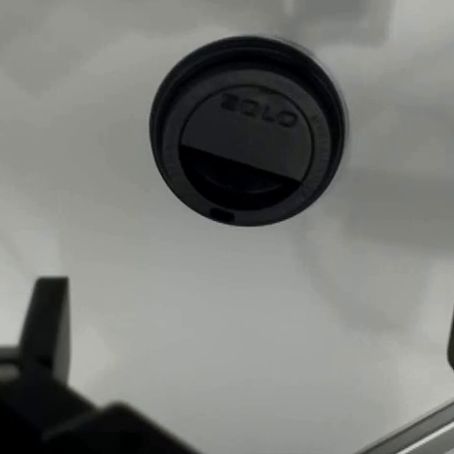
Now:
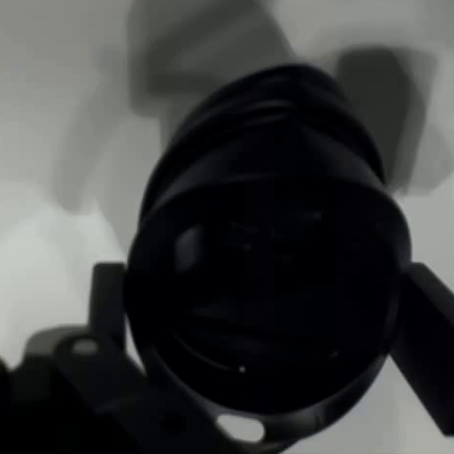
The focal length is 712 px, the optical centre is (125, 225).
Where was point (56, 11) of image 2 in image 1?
[106, 86]
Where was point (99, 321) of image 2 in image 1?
on the gripper
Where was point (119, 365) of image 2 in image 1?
on the gripper
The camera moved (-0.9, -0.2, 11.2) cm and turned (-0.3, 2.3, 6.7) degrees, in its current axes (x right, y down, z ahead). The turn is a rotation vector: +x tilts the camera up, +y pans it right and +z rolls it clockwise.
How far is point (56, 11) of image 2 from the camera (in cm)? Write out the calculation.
In image 1: (106, 86)
Lens distortion: small
Without the rotation = (106, 86) rotated by (0.3, -2.3, -6.7) degrees = (61, 87)
Shift in y = 87 - 11 = 76 px
Pixels from centre = 87 - 225 = -138 px
Depth = (focal length × move down - pixels from centre × move ahead) / shift = (712 × (-0.2) - (-138) × 11.2) / 76 = (-142.4 - (-1545.6)) / 76 = 1403.2 / 76 = 18.5 cm
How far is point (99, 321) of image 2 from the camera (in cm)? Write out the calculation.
In image 1: it moves with the camera, so can't triangulate
Estimated depth ≈ 13.5 cm
